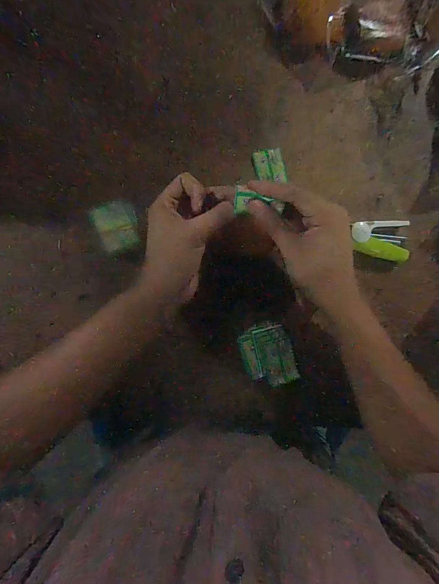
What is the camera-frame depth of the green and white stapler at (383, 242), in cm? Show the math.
Edge pixels: (350, 224), (409, 224)
True size parallel to the image plane ≈ 7.3 cm
Size in the image = 409 − 350 = 59 px
Focal length ≈ 300 px
Distance = focal length × true size ÷ size in the image = 300 × 7.3 ÷ 59 = 37.1 cm
